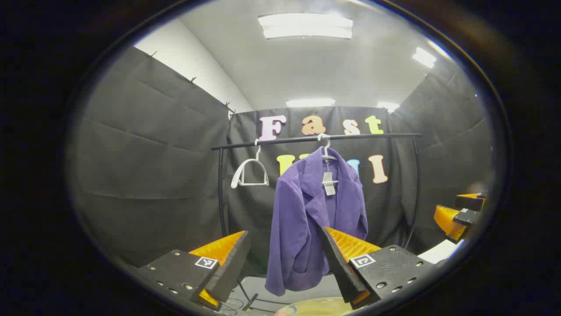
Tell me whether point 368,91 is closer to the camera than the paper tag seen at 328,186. nope
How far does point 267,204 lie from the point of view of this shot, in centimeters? Its depth is about 107.0 cm.
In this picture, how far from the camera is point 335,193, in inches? Approximately 19.5 in.
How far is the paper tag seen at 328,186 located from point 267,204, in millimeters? approx 703 mm
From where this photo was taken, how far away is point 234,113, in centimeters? It's about 155.4 cm away.
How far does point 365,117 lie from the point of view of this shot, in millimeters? Around 1265 mm.
